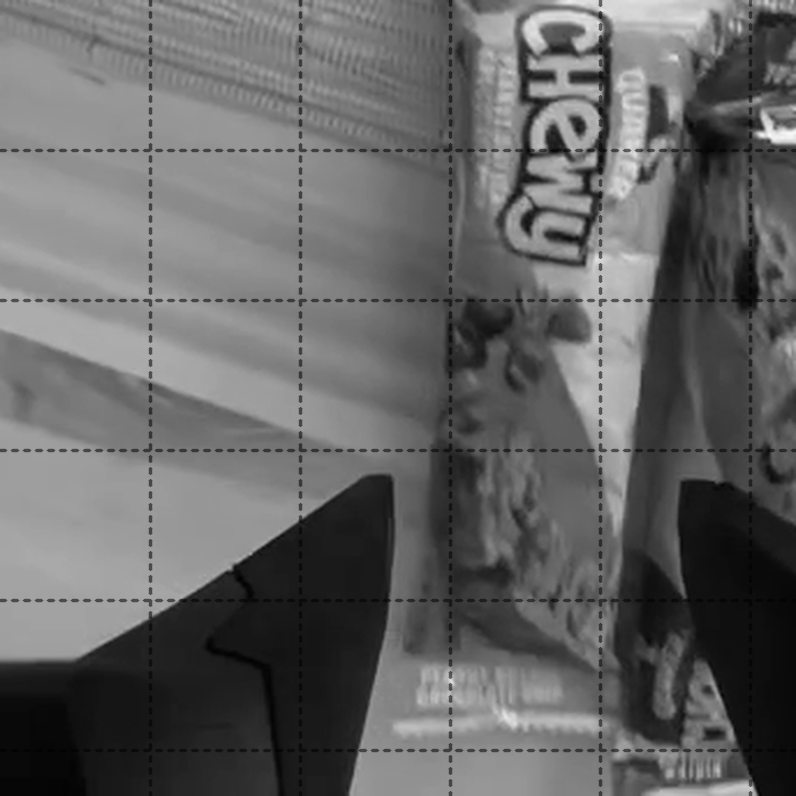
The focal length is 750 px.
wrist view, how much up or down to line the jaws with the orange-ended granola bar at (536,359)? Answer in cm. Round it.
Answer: About 2 cm up.
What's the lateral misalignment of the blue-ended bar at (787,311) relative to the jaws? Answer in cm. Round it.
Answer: 3 cm right.
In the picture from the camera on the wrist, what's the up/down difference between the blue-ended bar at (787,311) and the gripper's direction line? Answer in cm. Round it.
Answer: 3 cm up in the tool frame.
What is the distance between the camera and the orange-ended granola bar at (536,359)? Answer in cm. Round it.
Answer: Roughly 11 cm from the viewpoint.
